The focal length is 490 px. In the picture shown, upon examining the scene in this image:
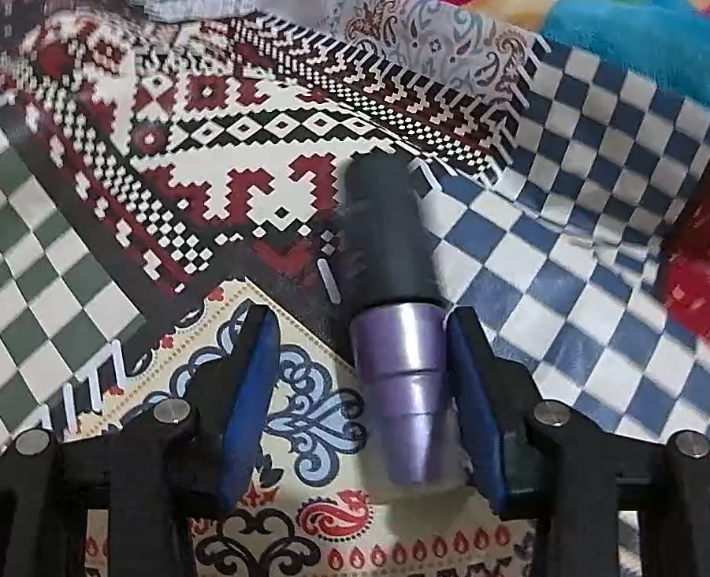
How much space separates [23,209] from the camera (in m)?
0.129

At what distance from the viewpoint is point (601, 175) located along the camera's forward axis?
0.178 metres

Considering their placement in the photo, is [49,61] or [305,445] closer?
[305,445]

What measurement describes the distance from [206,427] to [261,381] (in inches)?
0.85

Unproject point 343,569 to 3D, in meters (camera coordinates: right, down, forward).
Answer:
(-0.003, 0.064, 0.096)

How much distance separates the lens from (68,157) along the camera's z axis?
13.9cm

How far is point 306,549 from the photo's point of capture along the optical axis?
0.098 meters

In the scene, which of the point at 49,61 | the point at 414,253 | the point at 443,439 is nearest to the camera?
the point at 443,439

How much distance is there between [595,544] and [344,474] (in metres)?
0.064

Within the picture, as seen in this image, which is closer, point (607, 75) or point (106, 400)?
point (106, 400)

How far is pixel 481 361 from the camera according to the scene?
9.6cm

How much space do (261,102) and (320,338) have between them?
0.330ft

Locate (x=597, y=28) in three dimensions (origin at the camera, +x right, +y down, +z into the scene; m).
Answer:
(0.109, -0.110, 0.171)

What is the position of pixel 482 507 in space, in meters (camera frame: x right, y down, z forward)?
(0.029, 0.052, 0.103)

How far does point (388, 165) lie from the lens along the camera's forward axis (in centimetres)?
12.7

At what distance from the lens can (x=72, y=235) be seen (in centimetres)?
12.9

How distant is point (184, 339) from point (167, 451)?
4.8 cm

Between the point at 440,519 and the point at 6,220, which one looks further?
the point at 6,220

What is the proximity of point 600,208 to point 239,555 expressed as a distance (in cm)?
18.2

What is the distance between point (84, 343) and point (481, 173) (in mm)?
166

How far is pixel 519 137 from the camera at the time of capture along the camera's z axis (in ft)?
0.639

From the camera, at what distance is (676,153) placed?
6.08 inches

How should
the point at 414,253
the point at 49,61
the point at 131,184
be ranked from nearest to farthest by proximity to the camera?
the point at 414,253 < the point at 131,184 < the point at 49,61
